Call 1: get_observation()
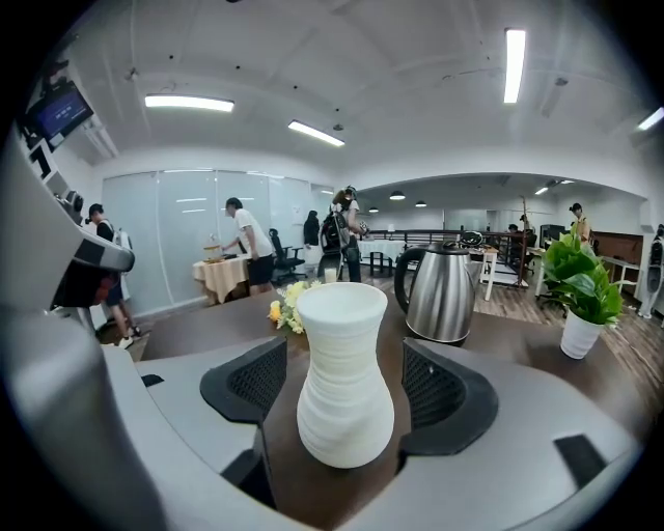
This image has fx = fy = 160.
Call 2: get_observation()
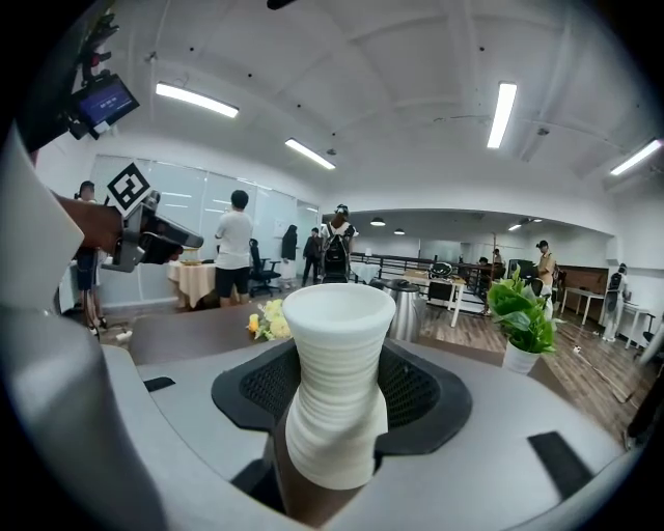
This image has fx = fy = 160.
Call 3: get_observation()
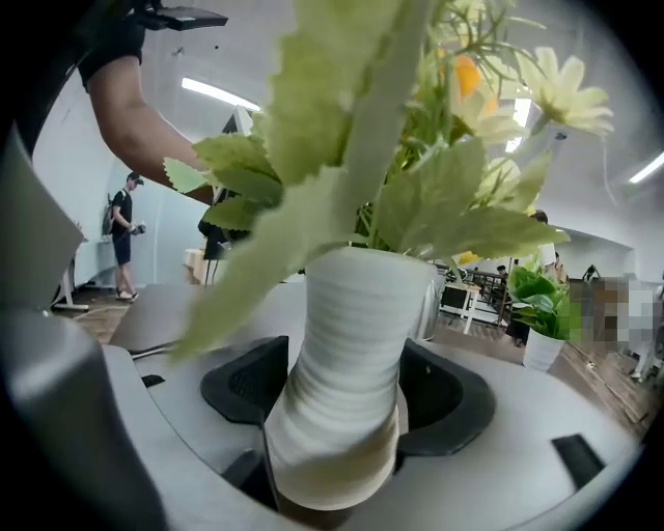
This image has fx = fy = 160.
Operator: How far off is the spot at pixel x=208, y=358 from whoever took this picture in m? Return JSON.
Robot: {"result_m": 0.196}
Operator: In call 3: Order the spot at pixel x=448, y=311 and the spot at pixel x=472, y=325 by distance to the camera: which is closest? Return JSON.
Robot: {"result": "spot at pixel x=472, y=325"}
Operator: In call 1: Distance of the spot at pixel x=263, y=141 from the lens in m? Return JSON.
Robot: {"result_m": 2.718}
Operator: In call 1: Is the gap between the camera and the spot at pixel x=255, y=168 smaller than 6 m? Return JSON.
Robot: {"result": true}
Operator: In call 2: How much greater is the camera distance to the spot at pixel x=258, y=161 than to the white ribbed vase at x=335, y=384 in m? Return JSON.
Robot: {"result_m": 2.831}
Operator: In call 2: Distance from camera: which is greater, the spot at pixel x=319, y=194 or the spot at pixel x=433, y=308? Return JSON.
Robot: {"result": "spot at pixel x=319, y=194"}
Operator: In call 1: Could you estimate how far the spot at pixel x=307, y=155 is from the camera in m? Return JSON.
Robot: {"result_m": 3.486}
